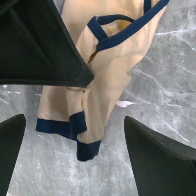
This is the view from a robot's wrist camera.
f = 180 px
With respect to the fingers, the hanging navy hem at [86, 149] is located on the right.
